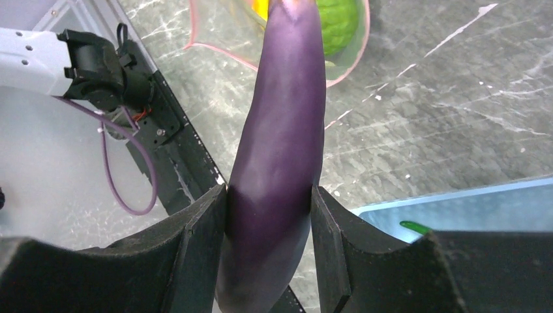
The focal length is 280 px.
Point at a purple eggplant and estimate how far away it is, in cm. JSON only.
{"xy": [275, 174], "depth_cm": 13.3}
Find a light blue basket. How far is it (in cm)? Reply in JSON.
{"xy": [509, 207], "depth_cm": 33.2}
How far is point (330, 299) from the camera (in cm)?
8.9
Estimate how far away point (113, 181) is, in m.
0.508
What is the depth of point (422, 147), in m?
0.365
